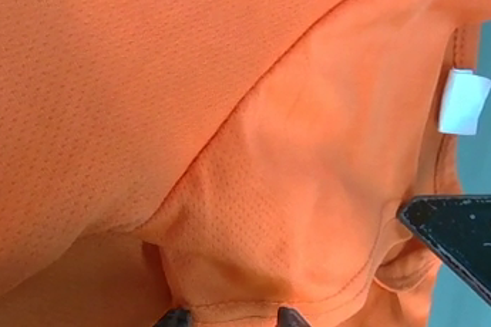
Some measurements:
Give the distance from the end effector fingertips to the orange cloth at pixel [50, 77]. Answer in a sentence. Distance is 7.9 cm.
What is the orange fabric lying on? A teal surface
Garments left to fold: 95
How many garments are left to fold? There are 95 garments left to fold.
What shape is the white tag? Roughly rectangular
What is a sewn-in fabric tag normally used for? Showing brand, size or care information
